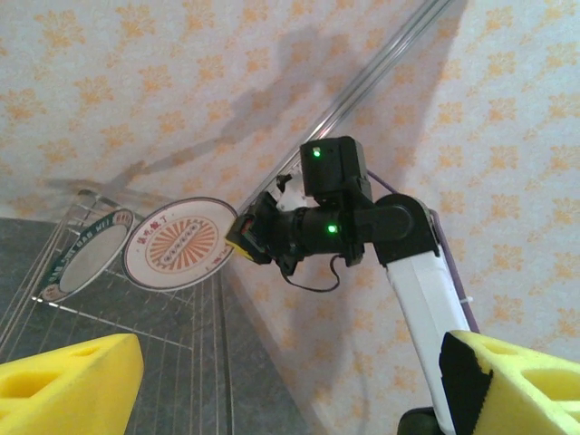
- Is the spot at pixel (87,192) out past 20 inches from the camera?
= yes
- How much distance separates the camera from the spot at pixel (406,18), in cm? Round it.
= 77
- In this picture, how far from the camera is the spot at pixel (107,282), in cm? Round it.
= 66
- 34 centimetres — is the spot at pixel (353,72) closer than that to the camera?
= no
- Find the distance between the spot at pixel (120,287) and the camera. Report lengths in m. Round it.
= 0.68
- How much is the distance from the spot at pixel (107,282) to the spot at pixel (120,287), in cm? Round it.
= 3
